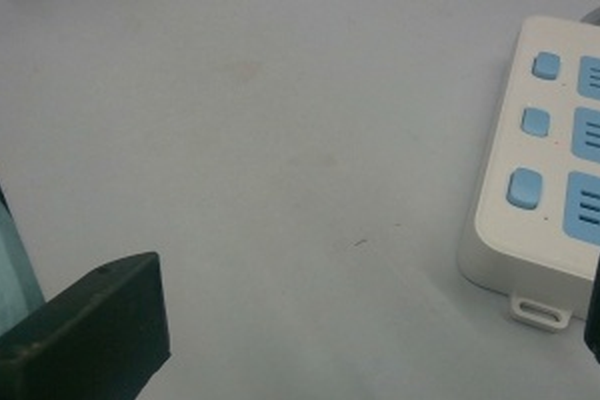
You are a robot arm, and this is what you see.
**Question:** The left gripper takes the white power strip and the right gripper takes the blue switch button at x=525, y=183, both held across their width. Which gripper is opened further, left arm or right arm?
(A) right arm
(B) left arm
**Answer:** B

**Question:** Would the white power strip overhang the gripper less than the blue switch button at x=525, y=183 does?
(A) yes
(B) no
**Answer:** B

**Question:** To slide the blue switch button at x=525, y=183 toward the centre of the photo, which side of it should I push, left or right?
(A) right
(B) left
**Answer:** A

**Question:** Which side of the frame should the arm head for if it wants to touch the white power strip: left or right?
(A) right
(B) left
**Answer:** A

